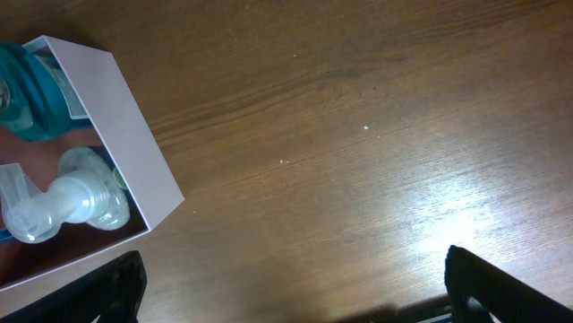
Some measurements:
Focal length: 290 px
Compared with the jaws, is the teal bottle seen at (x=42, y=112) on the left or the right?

left

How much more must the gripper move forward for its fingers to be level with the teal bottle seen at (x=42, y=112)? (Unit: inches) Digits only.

5.7

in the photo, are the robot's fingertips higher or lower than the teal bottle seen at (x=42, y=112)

lower

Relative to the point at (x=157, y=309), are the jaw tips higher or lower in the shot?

higher

